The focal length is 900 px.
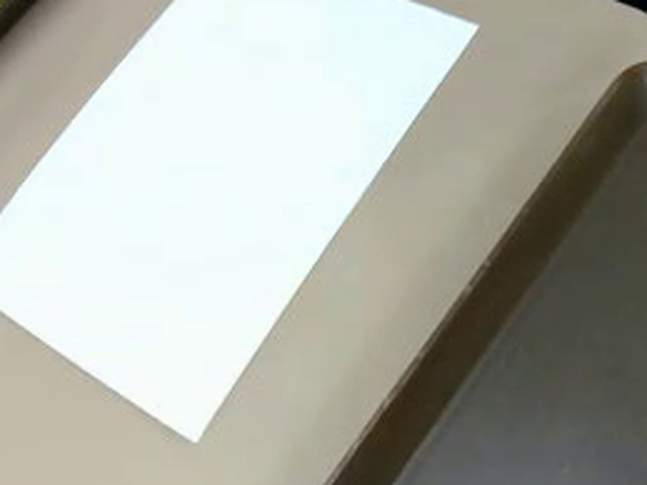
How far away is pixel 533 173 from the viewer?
1.569 feet

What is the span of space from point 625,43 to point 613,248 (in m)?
0.141

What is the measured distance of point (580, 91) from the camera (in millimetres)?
496

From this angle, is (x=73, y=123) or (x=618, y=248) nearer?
(x=618, y=248)

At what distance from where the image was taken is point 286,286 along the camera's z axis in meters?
0.487

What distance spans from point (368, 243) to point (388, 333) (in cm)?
5.4

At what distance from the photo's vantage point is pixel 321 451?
0.439m

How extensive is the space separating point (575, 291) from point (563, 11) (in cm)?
19.2

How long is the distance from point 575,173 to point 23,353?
331 mm

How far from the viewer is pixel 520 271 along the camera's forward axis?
17.23 inches

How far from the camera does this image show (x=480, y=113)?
505 mm

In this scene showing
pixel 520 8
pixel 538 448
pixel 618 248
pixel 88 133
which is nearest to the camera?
pixel 538 448

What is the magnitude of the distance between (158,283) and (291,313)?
8.5 cm

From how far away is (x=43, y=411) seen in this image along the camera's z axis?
49.4 cm

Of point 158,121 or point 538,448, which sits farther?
point 158,121

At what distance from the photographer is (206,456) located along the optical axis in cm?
45.4

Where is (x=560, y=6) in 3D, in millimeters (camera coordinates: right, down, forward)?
(143, -147, 528)

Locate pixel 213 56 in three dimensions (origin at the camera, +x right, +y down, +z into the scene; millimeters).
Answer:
(-74, -122, 582)

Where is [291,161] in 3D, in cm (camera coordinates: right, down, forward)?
(-1.9, -4.7, 52.5)

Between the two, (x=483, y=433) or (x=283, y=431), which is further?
(x=283, y=431)

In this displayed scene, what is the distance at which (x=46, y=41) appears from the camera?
2.094 feet

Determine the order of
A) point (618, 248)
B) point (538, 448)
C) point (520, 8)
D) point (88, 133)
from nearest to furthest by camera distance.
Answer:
point (538, 448), point (618, 248), point (520, 8), point (88, 133)

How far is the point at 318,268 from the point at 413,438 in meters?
0.113
